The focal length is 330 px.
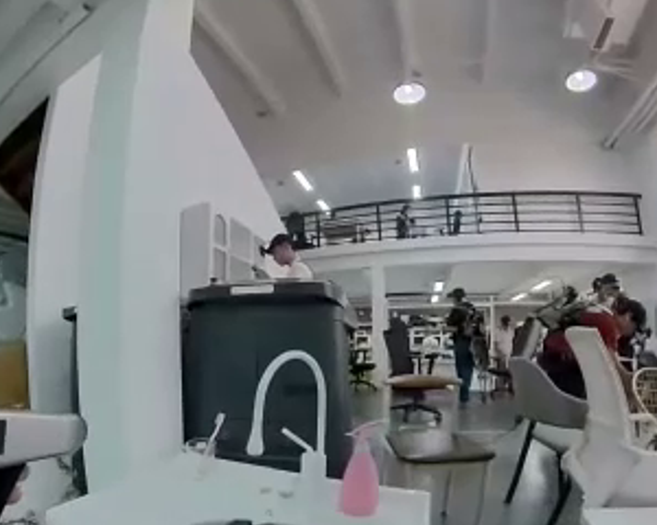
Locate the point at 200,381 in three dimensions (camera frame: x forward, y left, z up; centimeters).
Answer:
(95.9, 40.7, -37.5)

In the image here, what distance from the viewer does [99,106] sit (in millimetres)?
918

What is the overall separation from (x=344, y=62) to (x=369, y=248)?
3.331m

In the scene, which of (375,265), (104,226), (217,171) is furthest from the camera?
(375,265)

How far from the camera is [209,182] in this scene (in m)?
2.775

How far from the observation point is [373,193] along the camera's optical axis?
6.938 m

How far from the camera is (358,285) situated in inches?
242.32

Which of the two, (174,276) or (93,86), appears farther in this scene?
(93,86)

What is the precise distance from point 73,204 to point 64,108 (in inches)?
23.20

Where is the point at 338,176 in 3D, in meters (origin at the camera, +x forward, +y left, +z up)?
(6.959, -0.218, 1.731)

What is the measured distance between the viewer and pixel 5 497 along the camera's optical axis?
4.05 inches

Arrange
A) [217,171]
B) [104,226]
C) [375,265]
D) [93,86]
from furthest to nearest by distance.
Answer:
[375,265] → [217,171] → [93,86] → [104,226]

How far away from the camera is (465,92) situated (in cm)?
614.7

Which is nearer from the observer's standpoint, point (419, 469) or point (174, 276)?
point (174, 276)

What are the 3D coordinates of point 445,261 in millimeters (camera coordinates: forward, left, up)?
(5940, -2023, 65)

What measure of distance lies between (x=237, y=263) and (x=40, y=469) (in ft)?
6.976

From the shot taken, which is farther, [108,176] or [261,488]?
[108,176]

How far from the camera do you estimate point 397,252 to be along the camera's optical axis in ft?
20.055

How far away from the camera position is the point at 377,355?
17.469 ft

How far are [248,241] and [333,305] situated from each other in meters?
1.992

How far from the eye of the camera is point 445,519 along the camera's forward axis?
4.246ft

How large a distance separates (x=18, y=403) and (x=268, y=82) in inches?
244.82

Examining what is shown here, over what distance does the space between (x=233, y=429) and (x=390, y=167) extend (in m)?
6.519
